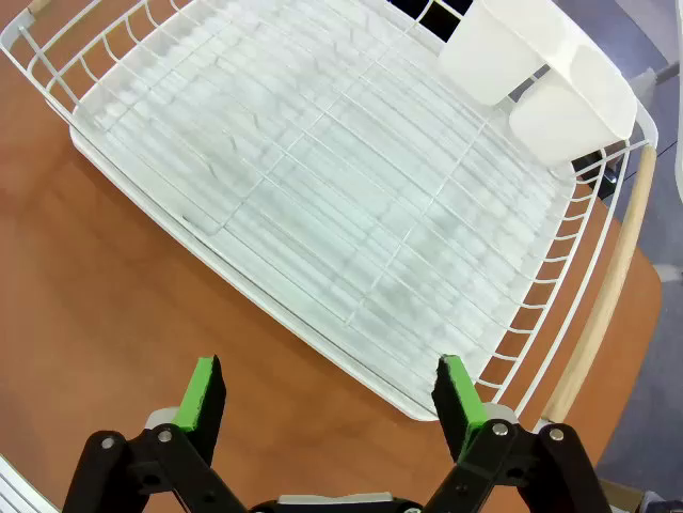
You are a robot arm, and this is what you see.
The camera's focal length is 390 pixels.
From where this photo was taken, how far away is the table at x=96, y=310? Roughly 277 mm.
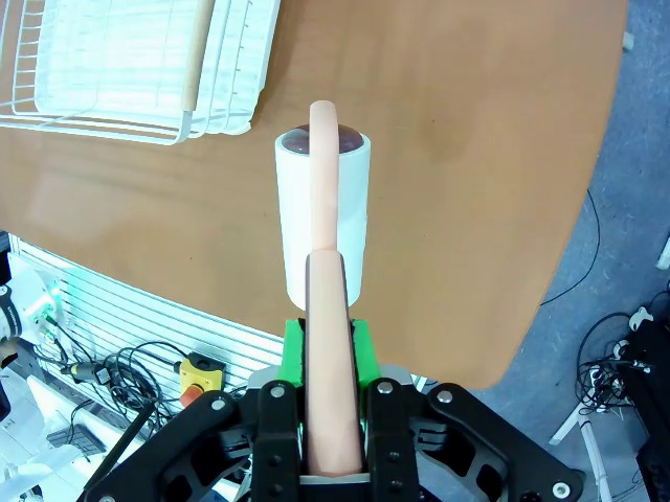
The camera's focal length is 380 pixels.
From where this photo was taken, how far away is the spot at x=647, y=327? Roughly 1089 mm.
